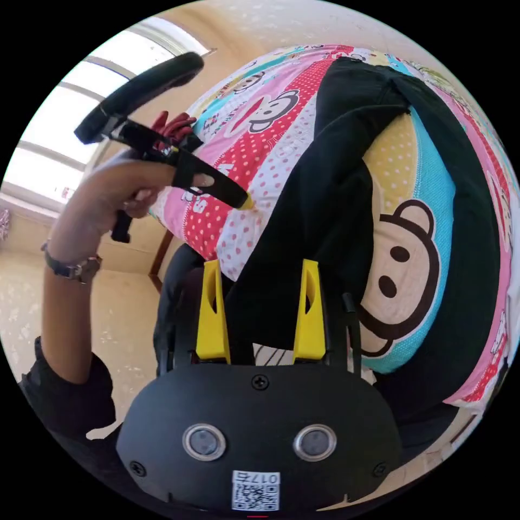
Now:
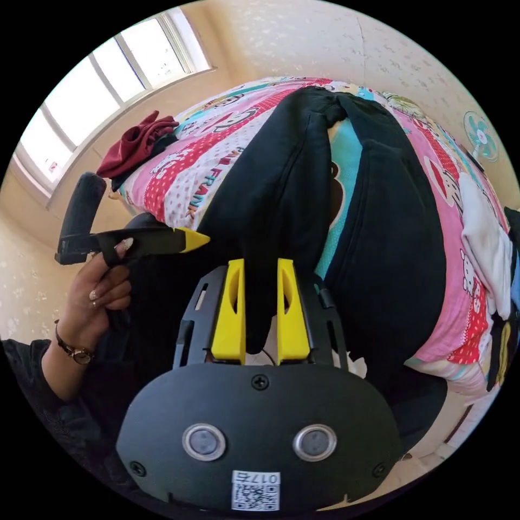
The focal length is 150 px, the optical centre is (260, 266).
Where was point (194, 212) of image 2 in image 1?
hidden
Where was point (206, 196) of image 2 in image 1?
hidden
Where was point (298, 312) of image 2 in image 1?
moved
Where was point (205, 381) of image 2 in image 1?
on the gripper
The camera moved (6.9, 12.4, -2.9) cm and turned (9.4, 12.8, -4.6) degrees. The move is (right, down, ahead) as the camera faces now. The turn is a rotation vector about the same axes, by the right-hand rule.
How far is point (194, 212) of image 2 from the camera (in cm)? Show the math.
Same point in image 1: hidden, so can't triangulate
Depth: about 19.0 cm
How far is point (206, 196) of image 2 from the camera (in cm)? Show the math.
Same point in image 1: hidden, so can't triangulate
Depth: about 18.8 cm
